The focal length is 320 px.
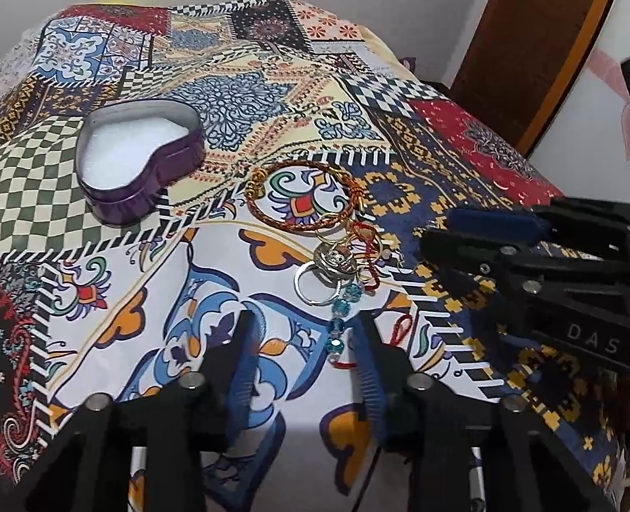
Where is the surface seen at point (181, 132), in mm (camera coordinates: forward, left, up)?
(211, 99, 90)

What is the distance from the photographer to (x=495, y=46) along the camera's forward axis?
4.778ft

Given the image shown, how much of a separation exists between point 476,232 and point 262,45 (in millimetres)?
402

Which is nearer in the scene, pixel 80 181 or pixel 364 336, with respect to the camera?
pixel 364 336

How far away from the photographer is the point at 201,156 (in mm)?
223

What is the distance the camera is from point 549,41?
1.108 meters

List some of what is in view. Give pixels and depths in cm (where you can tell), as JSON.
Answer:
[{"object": "braided red-gold bracelet", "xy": [307, 196]}, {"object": "wooden door", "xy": [553, 7]}, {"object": "blue bead strand", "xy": [341, 321]}, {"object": "purple heart-shaped tin", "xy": [139, 164], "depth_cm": 18.5}]

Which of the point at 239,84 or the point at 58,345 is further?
the point at 239,84

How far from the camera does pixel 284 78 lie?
28.9 cm

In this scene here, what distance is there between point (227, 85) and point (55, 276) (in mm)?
234

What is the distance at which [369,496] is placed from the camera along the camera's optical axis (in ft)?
0.266

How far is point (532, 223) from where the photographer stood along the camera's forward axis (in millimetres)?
136

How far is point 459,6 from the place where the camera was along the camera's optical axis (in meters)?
1.427

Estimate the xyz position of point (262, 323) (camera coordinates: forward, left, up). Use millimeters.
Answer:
(129, 21, -28)

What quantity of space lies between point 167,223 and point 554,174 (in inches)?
52.03

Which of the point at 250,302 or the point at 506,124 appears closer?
the point at 250,302

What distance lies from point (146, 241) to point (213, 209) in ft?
0.159

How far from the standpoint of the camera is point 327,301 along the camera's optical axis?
141 mm
